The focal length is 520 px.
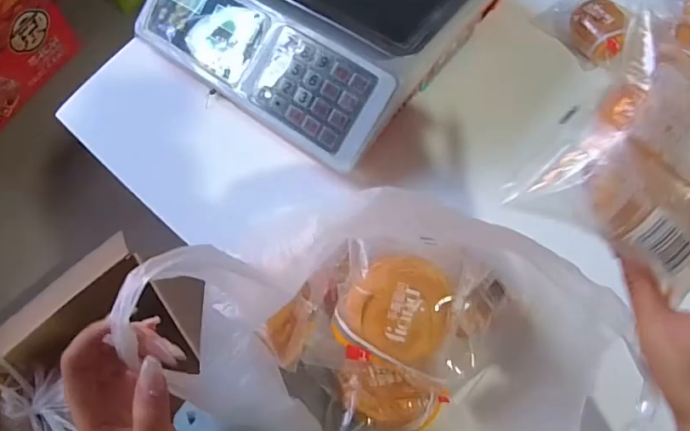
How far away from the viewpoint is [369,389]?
378mm

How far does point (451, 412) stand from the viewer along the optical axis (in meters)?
0.436

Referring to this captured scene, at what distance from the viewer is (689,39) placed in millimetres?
516

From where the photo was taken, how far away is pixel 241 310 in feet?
1.034

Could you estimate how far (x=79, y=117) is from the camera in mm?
563

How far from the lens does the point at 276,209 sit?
0.514 meters

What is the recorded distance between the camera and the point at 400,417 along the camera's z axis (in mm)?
372

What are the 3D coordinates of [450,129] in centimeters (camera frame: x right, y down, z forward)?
(10.9, -8.9, 53.1)

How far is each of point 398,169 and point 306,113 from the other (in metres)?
0.106

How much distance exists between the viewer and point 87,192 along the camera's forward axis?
34.60 inches

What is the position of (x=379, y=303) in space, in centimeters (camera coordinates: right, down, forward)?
(2.4, 6.1, 35.7)

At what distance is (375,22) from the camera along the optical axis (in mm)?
459

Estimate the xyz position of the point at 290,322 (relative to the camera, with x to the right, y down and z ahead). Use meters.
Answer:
(-0.040, 0.078, 0.375)
